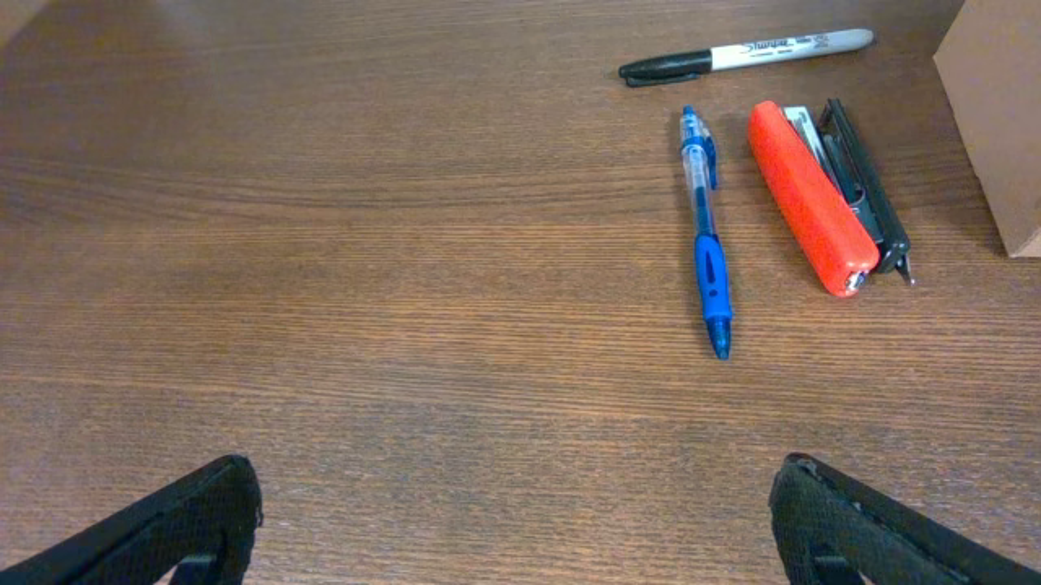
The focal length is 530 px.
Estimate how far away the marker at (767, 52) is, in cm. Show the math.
True size ≈ 13.6 cm
Edge pixels: (622, 76), (873, 35)
Size in the image = √((873 − 622)² + (76 − 35)²) = 254 px
Distance = focal length × true size / size in the image = 530 × 13.6 / 254 = 28.4 cm
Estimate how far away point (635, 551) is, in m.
0.178
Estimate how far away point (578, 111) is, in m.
0.301
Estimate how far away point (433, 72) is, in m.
0.342
